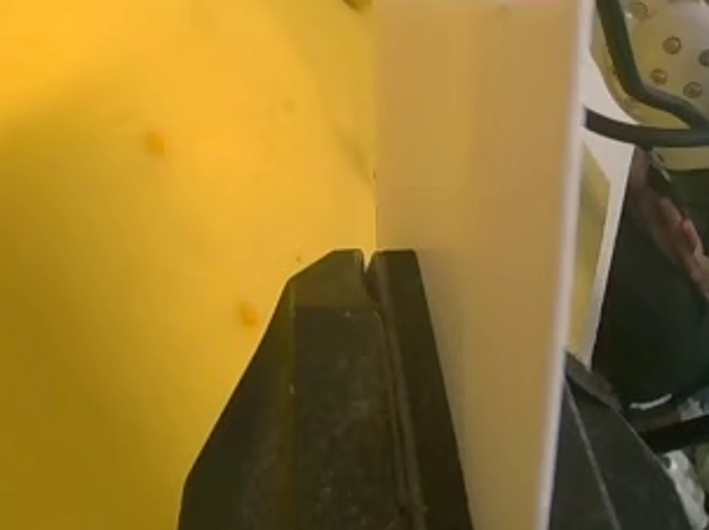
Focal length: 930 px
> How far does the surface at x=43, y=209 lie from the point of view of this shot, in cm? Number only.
14
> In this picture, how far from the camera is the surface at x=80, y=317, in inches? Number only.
5
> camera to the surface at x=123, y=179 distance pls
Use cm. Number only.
16
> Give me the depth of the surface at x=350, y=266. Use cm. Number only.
9
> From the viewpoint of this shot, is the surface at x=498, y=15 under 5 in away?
yes
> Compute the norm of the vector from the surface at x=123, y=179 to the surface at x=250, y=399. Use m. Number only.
0.10
